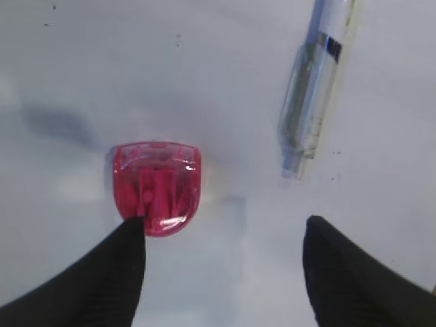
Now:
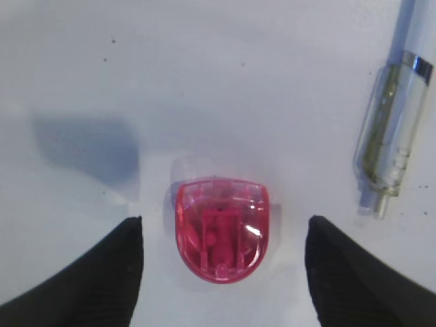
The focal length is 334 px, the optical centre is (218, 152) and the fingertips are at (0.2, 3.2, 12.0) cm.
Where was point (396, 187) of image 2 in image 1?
[311, 151]
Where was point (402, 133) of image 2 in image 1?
[316, 103]
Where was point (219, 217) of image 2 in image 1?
[156, 176]
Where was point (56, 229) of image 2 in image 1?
out of view
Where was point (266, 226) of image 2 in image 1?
[198, 184]
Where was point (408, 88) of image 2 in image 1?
[321, 64]
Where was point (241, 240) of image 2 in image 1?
[176, 197]
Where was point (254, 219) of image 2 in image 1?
[187, 177]
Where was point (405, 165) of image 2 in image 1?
[319, 132]
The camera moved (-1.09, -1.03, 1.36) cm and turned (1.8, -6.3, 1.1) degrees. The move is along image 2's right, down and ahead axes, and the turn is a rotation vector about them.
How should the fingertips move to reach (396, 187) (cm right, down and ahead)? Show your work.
Match in image 1: (311, 151)
Lens distortion: small
Without the rotation = (311, 151) rotated by (-1.8, 6.3, -1.1) degrees = (352, 159)
Disparity in x = 352 - 396 = -44 px
Pixels from centre = 352 - 218 = 134 px
Depth = (focal length · move right - pixels from centre · move ahead) / disparity = (334 · (-1.09) - 134 · 1.36) / (-44) = (-364.06 - 182.24) / (-44) = -546.3 / (-44) = 12.4 cm
Right of the camera = (x - centre x) · depth / focal length = (396 - 218) · 12.4 / 334 = 6.6 cm
Down from the camera = (y - centre y) · depth / focal length = (187 - 152) · 12.4 / 334 = 1.3 cm
From the fingertips = (right, down, depth) - fingertips = (6.6, 1.3, 12.4) - (0.2, 3.2, 12.0) = (6.4, -1.9, 0.4) cm
Between the fingers? no
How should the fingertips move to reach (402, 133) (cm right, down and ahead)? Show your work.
Match in image 1: (316, 103)
Lens distortion: small
Without the rotation = (316, 103) rotated by (-1.8, 6.3, -1.1) degrees = (356, 110)
Disparity in x = 356 - 402 = -46 px
Pixels from centre = 356 - 218 = 138 px
Depth = (focal length · move right - pixels from centre · move ahead) / disparity = (334 · (-1.09) - 138 · 1.36) / (-46) = (-364.06 - 187.68) / (-46) = -551.74 / (-46) = 12.0 cm
Right of the camera = (x - centre x) · depth / focal length = (402 - 218) · 12.0 / 334 = 6.6 cm
Down from the camera = (y - centre y) · depth / focal length = (133 - 152) · 12.0 / 334 = -0.7 cm
From the fingertips = (right, down, depth) - fingertips = (6.6, -0.7, 12.0) - (0.2, 3.2, 12.0) = (6.4, -3.9, 0.0) cm
Between the fingers? no
